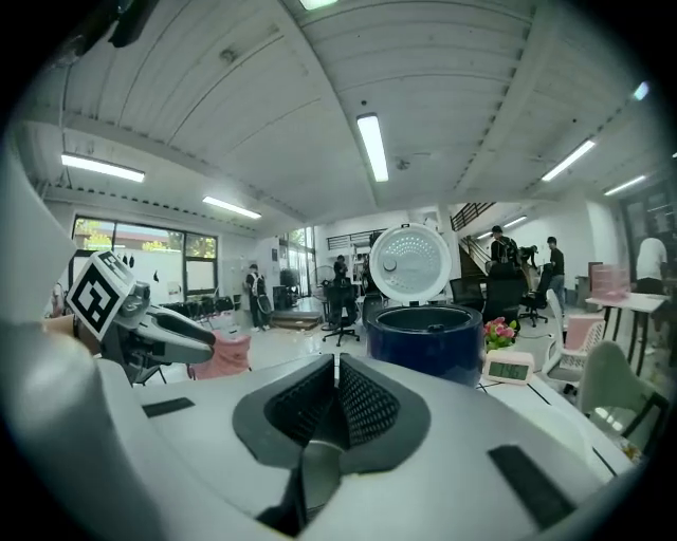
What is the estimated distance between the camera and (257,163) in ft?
6.342

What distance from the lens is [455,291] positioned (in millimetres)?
2002

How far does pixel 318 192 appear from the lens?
3019mm

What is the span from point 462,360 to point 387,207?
3.796m

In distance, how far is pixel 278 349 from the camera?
250.8 cm

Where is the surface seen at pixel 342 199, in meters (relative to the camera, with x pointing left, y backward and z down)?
(-0.082, -3.350, -1.732)

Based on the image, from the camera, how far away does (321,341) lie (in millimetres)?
2746

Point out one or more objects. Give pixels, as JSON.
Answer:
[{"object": "small clock", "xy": [509, 368]}]

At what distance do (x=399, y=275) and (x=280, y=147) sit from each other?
232.0 cm

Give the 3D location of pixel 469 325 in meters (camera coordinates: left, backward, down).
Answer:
(-0.235, -0.232, 0.089)

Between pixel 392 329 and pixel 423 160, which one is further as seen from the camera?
pixel 423 160

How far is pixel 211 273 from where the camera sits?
3.599 m

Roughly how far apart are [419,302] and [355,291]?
7.502ft

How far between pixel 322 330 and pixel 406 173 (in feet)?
11.706

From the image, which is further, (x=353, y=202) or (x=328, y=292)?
(x=353, y=202)

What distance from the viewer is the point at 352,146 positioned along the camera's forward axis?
183.9 centimetres

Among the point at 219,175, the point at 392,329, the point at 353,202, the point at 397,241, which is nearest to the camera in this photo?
the point at 392,329

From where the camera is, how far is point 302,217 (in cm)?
403.7
